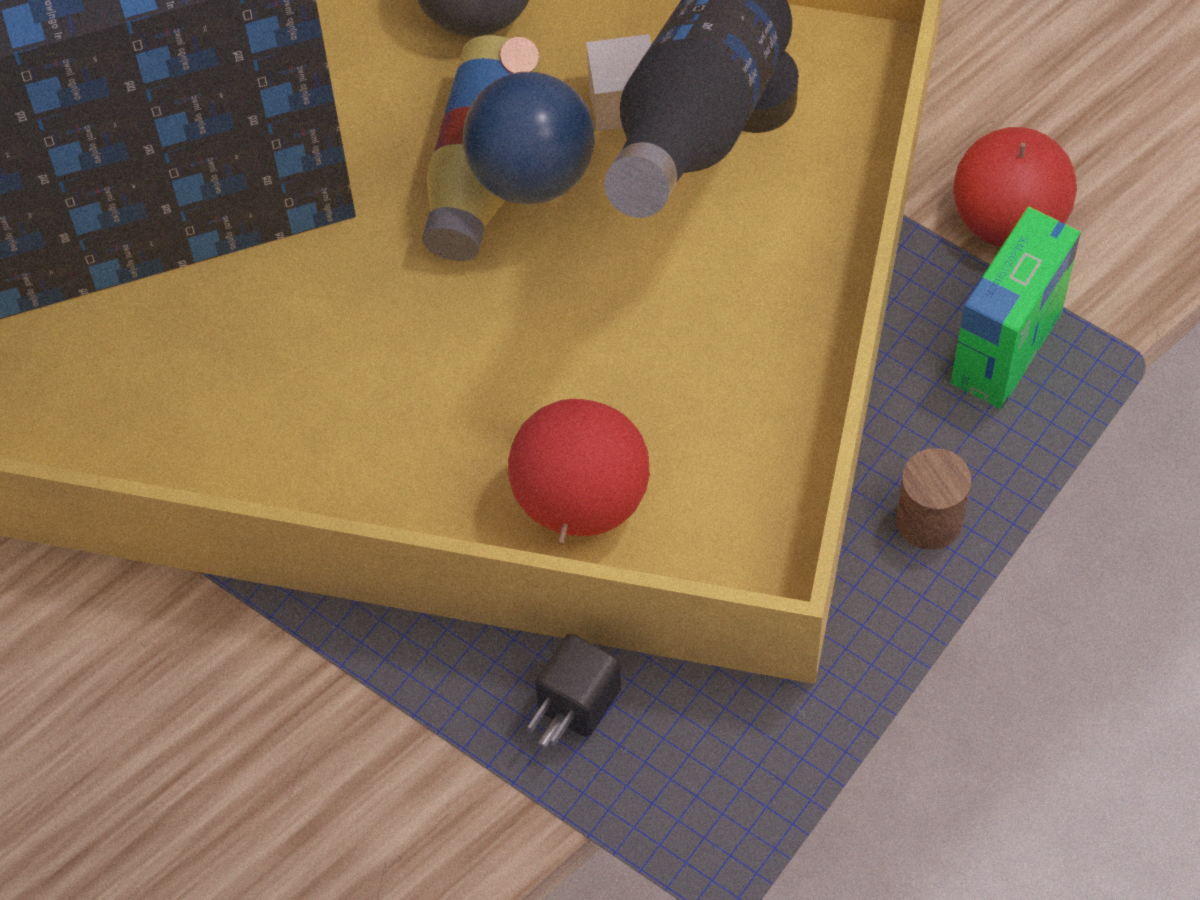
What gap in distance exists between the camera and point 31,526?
4.494 ft

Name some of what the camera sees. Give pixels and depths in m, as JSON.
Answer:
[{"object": "ball", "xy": [528, 138], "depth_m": 1.379}, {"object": "bottle", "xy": [693, 95], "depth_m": 1.316}]

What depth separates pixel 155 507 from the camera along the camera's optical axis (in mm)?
1320

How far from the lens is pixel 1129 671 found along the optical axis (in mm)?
1990

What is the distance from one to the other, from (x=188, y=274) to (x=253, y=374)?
0.233ft

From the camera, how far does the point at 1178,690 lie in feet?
6.503

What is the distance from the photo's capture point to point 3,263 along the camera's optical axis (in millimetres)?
1403

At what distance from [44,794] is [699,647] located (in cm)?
31.7

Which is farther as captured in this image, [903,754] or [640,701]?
[903,754]

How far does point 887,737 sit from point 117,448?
0.746 metres

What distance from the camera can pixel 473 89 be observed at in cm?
145.4

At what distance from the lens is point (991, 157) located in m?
1.414

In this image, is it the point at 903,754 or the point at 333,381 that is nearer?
the point at 333,381

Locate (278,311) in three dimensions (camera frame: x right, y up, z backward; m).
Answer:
(-0.166, 0.071, -1.443)

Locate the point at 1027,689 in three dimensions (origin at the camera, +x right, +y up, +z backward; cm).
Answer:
(30.3, -17.0, -198.5)

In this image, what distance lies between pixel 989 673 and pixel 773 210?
2.058ft

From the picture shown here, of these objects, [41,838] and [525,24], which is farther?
[525,24]

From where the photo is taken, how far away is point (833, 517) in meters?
1.298
